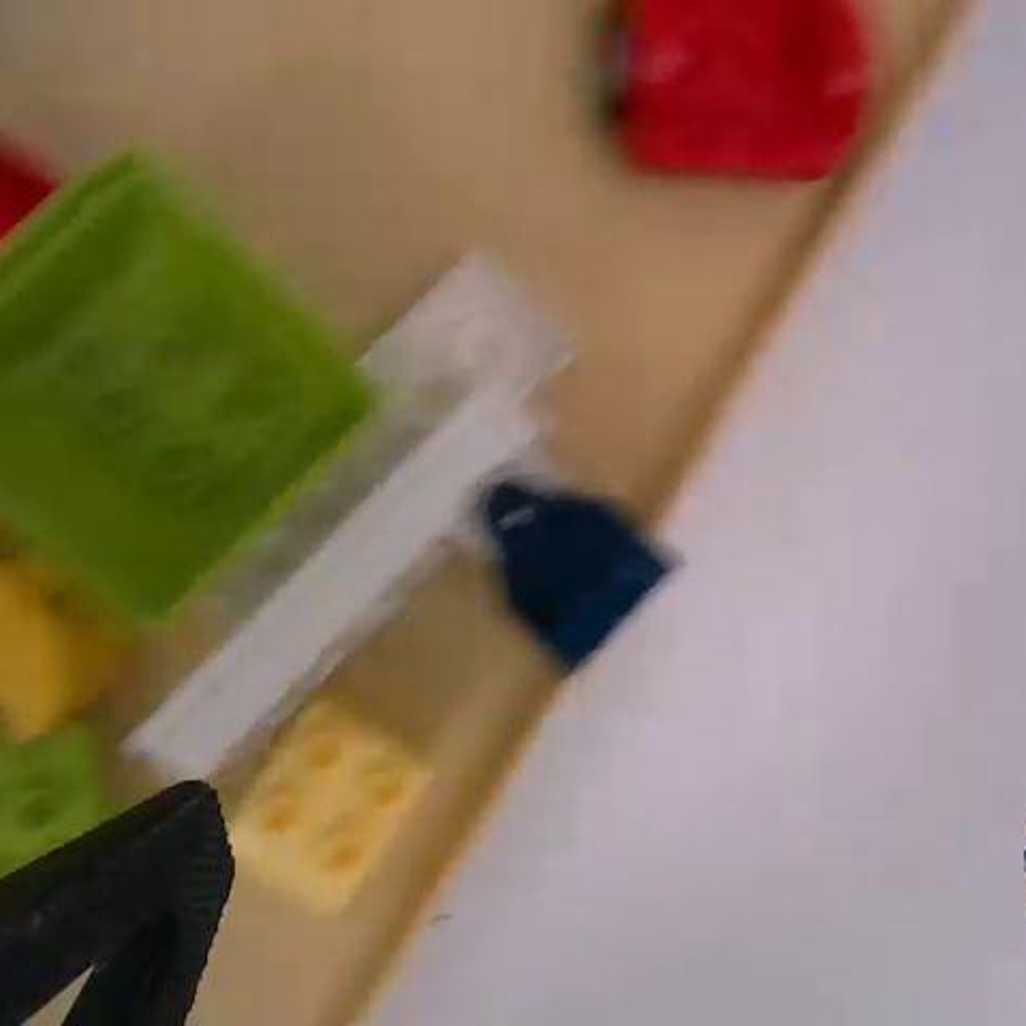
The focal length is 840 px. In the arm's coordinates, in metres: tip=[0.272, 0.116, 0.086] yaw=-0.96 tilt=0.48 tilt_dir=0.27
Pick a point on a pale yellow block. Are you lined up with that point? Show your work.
Pale yellow block: at (330, 804)
Going straight down, the gripper lands at: (553, 656)
Error right in the picture: about -0.051 m
Error up in the picture: about -0.029 m
Picture right, in the arm's axes = (cos(yaw), sin(yaw)) = (cos(-0.96), sin(-0.96)) = (0.574, -0.819)
Picture up, in the arm's axes = (-sin(yaw), cos(yaw)) = (0.819, 0.574)
Move = error right * picture right + error up * picture up = -0.051 * (0.574, -0.819) + (-0.029) * (0.819, 0.574) = (-0.053, 0.025) m
New position = tip + move = (0.272, 0.116) + (-0.053, 0.025) = (0.219, 0.141) m
Length of the move = sqrt((-0.053)^2 + 0.025^2) = 0.059 m
Lined up (within 0.02 m)? 0.059 >= 0.02, so no
